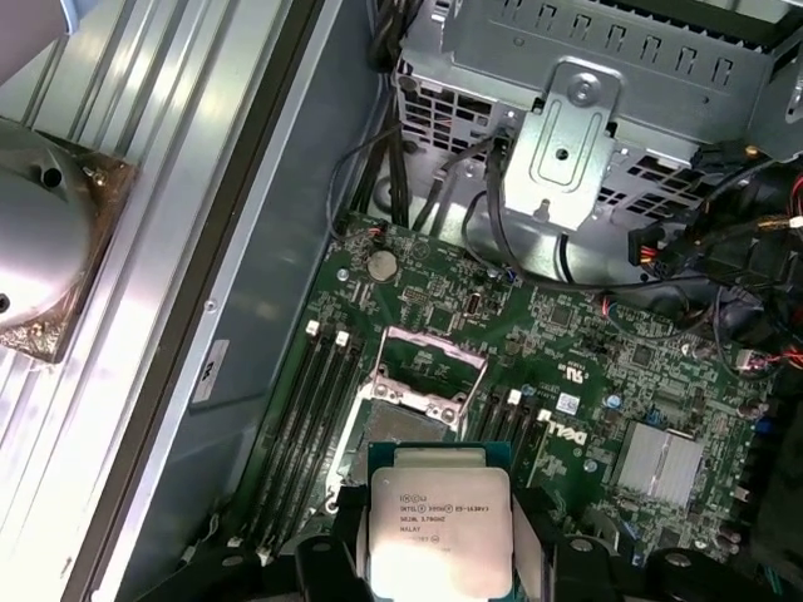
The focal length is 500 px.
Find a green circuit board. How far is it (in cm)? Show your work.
Location: (550, 348)
Edges: (282, 370), (722, 520)
Apparent size = sqrt((722 - 282)^2 + (520 - 370)^2) = 465 px
Physical size: about 30.1 cm
Depth = focal length * physical size / apparent size = 500 * 30.1 / 465 = 32.4 cm
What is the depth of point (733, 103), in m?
0.250
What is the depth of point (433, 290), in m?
0.333
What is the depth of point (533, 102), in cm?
25.9
